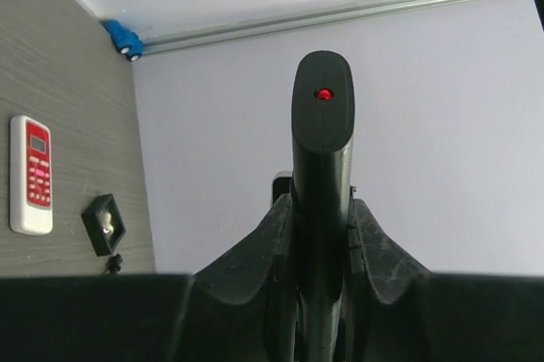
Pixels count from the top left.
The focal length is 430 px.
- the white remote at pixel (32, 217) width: 4 centimetres
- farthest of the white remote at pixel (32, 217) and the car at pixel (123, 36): the car
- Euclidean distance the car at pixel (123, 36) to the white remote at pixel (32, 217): 49 centimetres
